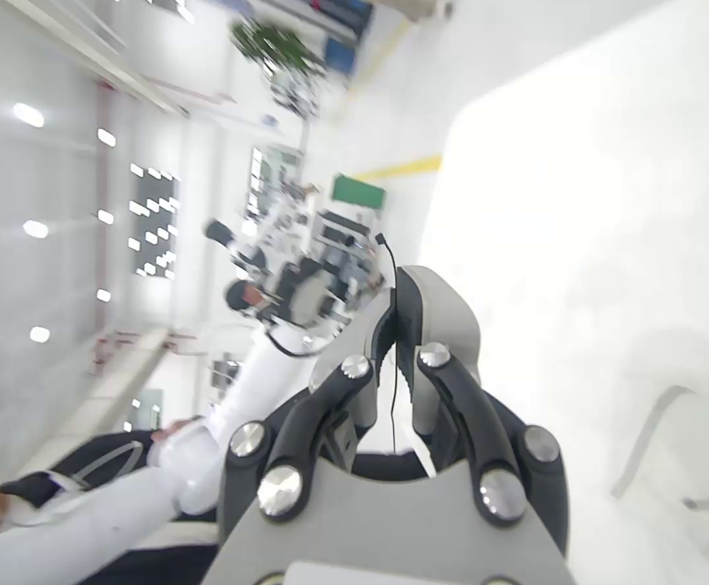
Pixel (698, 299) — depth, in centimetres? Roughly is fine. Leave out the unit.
17
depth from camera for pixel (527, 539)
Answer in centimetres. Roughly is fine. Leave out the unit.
5
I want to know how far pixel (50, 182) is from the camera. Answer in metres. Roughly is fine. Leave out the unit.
5.17
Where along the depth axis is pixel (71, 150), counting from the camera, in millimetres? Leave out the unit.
5467
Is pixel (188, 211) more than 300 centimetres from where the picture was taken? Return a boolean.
True
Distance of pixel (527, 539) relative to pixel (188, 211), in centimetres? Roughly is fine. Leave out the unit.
739
